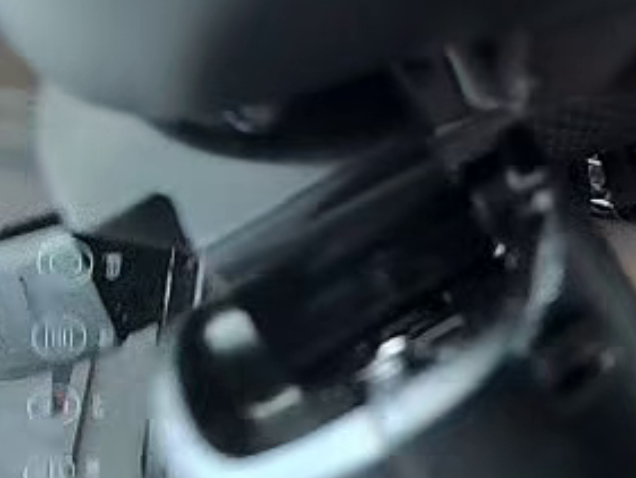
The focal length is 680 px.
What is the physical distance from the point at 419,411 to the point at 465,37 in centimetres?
3.5

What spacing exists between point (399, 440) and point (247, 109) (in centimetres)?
3.6

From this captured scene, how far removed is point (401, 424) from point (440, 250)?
18 millimetres

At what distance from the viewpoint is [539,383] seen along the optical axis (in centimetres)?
6.2

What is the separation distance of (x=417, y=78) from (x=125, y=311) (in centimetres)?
28.1

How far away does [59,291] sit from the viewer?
12.66 inches

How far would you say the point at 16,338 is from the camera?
0.333 meters

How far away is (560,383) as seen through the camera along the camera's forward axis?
0.062 meters

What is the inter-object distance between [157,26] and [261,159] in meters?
0.018

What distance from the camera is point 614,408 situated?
0.061m

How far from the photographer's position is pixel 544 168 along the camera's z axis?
0.069 metres

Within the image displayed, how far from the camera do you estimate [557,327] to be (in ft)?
0.205

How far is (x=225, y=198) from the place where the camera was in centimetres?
7.7

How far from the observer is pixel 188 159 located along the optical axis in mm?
77

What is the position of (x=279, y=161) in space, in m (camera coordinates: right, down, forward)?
(-0.004, -0.008, 0.075)

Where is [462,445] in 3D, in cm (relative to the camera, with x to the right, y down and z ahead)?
(1.3, 1.9, 6.3)

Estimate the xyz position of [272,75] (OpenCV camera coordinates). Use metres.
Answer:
(-0.004, -0.016, 0.067)

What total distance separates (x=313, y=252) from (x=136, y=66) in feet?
0.082
